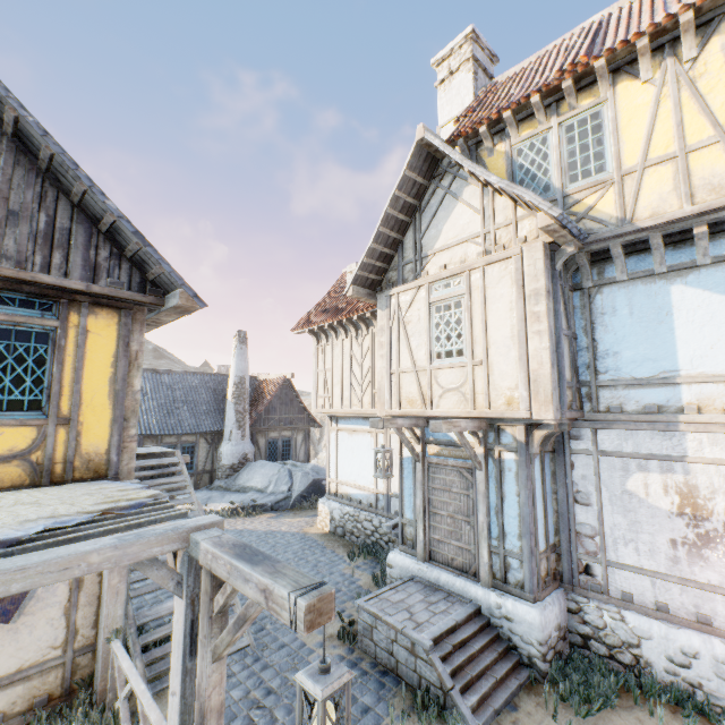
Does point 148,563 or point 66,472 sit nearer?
point 148,563

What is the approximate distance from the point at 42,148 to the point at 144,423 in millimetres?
13475

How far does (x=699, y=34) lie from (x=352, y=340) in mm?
9161

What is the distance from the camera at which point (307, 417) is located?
21516 millimetres

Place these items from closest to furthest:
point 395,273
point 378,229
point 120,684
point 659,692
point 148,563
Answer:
point 148,563 < point 120,684 < point 659,692 < point 378,229 < point 395,273

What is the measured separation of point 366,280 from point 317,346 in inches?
176

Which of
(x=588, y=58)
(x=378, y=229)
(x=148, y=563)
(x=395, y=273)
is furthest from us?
(x=395, y=273)

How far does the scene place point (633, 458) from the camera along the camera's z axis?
19.5 ft

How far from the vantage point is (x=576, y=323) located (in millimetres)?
6734

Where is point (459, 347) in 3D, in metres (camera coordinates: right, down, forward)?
(1.93, -0.30, 7.22)

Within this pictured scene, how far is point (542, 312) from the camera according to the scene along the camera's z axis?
6.07 m

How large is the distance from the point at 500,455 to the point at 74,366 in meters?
7.14

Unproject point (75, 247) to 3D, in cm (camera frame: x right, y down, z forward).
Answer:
(-425, -170, 537)

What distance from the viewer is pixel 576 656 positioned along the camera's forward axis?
5.80 m

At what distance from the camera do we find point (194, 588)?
3.50 metres

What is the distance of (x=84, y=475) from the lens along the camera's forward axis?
5453 millimetres

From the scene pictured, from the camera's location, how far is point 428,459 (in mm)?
7699

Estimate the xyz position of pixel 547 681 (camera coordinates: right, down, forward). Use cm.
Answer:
(284, 489, 556)

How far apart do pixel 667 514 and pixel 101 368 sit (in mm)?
9139

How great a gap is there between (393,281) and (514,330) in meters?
3.58

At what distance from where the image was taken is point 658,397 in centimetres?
582

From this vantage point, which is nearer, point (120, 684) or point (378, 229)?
point (120, 684)
